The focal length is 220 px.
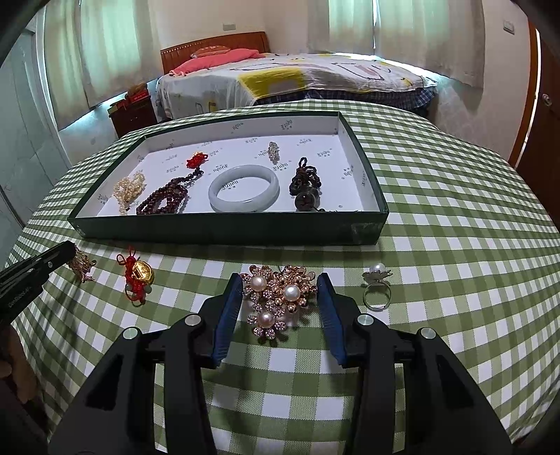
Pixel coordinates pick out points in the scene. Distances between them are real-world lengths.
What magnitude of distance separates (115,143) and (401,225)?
0.692 metres

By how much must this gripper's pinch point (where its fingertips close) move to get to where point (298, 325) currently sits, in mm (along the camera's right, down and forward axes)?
(10, 24, -9)

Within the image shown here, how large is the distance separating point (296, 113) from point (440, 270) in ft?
0.865

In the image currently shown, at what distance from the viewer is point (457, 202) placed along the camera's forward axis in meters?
0.181

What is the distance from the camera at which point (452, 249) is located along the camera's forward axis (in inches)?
5.62

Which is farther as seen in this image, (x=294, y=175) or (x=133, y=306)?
(x=294, y=175)

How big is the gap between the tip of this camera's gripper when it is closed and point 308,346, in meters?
0.041

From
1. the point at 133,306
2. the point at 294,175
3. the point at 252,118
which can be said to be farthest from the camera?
the point at 252,118

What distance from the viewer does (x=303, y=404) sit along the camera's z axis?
8.6 centimetres

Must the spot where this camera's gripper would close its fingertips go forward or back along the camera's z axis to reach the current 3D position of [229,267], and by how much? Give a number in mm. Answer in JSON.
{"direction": "forward", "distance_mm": 24}

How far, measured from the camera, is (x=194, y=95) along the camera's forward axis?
31.19 inches

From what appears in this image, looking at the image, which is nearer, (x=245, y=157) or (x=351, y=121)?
(x=245, y=157)

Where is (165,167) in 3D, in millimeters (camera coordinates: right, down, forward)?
(-164, -84, 272)

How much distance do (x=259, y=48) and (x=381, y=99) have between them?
2258mm

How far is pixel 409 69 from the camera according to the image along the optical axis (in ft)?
3.445

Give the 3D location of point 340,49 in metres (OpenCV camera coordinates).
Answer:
(0.533, -1.543, 1.369)

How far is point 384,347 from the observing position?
2.26 inches

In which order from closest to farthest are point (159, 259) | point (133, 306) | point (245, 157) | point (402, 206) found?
1. point (133, 306)
2. point (159, 259)
3. point (402, 206)
4. point (245, 157)

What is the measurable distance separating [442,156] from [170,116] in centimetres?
194.8

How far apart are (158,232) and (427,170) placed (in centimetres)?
30.9

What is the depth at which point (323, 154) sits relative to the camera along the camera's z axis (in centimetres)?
25.1

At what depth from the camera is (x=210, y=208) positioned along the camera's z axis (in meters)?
0.199

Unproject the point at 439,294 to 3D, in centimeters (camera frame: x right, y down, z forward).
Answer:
(11.5, 5.0, 11.9)

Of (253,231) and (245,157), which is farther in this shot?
(245,157)

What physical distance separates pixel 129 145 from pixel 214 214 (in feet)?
1.437

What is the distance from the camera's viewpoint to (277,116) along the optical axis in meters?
0.284

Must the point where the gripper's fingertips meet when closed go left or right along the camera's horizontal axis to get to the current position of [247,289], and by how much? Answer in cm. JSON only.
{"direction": "left", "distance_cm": 2.0}
